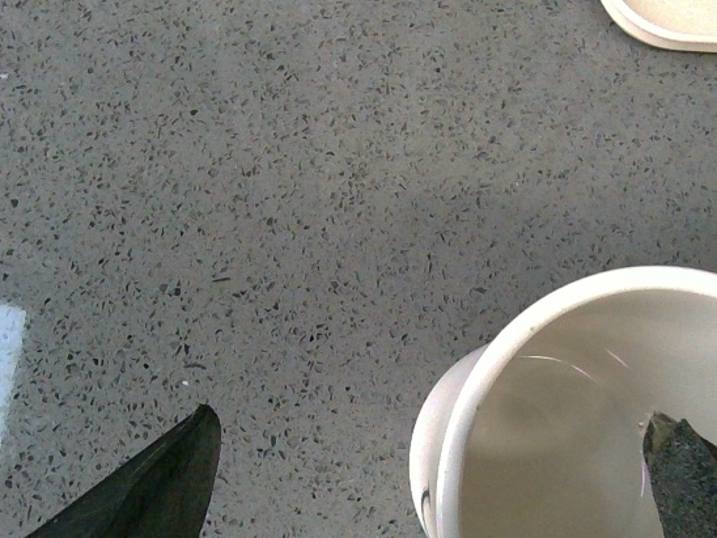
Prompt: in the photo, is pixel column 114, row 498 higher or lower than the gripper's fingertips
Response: lower

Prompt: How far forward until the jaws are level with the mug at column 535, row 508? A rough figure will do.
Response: roughly 4 cm

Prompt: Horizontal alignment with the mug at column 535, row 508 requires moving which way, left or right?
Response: right

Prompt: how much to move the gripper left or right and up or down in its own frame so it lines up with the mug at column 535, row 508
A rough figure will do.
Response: 4 cm right, then 7 cm down

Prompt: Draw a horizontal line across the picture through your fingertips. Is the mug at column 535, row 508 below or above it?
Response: below

